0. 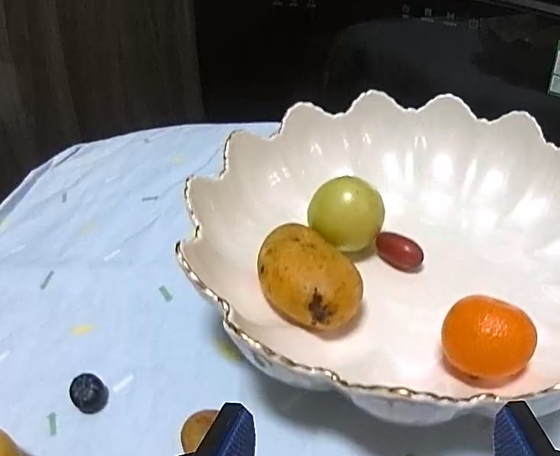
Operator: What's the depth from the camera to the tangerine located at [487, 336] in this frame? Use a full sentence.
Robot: The tangerine located at [487, 336] appears at a camera distance of 193 mm.
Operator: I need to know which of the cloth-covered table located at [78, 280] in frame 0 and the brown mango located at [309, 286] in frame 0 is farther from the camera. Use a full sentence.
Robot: For the cloth-covered table located at [78, 280] in frame 0 versus the brown mango located at [309, 286] in frame 0, the deeper object is the cloth-covered table.
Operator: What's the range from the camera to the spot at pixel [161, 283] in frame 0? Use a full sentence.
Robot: The camera sees the spot at pixel [161, 283] in frame 0 at a depth of 303 mm.
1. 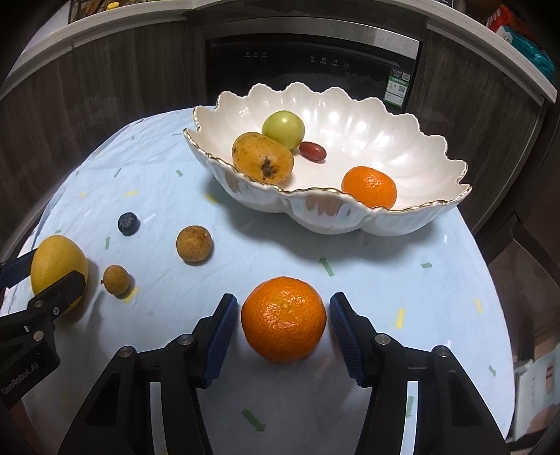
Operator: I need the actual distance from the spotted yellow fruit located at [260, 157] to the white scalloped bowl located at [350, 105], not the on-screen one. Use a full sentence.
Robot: Measured in 3D, the distance from the spotted yellow fruit located at [260, 157] to the white scalloped bowl located at [350, 105] is 205 mm.
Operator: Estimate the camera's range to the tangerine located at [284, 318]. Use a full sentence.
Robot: Relative to the camera, the tangerine located at [284, 318] sits at a depth of 96 mm.
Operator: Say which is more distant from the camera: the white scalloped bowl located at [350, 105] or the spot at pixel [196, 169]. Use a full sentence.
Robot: From the camera's viewpoint, the farther of the white scalloped bowl located at [350, 105] and the spot at pixel [196, 169] is the white scalloped bowl located at [350, 105].
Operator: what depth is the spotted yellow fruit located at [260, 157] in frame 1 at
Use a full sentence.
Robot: The spotted yellow fruit located at [260, 157] in frame 1 is at a depth of 168 mm.
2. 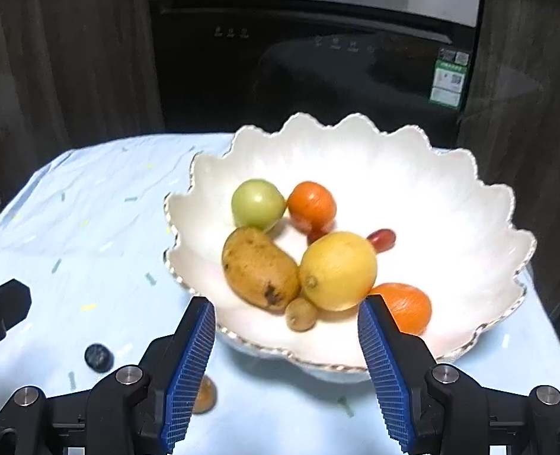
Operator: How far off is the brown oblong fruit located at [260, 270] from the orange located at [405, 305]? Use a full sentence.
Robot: The Euclidean distance from the orange located at [405, 305] to the brown oblong fruit located at [260, 270] measures 100 mm.
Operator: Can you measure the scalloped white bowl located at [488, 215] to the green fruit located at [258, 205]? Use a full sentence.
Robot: Taking depth into account, the scalloped white bowl located at [488, 215] and the green fruit located at [258, 205] are 199 mm apart.
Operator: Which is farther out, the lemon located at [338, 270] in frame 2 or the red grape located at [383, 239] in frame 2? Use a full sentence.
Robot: Between the red grape located at [383, 239] in frame 2 and the lemon located at [338, 270] in frame 2, the one that lies farther from the camera is the red grape.
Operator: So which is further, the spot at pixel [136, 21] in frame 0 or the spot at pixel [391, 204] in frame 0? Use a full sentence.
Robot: Of the pair the spot at pixel [136, 21] in frame 0 and the spot at pixel [391, 204] in frame 0, the one farther out is the spot at pixel [136, 21] in frame 0.
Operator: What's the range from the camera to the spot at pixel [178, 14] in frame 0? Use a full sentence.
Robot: From where the picture was taken, the spot at pixel [178, 14] in frame 0 is about 701 mm away.
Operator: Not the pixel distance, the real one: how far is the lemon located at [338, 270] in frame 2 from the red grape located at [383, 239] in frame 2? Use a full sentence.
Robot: The real-world distance between the lemon located at [338, 270] in frame 2 and the red grape located at [383, 239] in frame 2 is approximately 90 mm.
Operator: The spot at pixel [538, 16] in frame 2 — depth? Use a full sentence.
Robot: The camera sees the spot at pixel [538, 16] in frame 2 at a depth of 319 mm.
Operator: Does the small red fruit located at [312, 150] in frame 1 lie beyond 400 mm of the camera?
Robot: nope
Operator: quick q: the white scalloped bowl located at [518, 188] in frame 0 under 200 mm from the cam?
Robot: nope
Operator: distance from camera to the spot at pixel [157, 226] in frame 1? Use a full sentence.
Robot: The distance between the lens and the spot at pixel [157, 226] in frame 1 is 166 mm.
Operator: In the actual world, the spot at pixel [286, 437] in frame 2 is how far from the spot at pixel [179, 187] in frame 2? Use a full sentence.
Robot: The 3D distance between the spot at pixel [286, 437] in frame 2 and the spot at pixel [179, 187] in frame 2 comes to 281 mm.
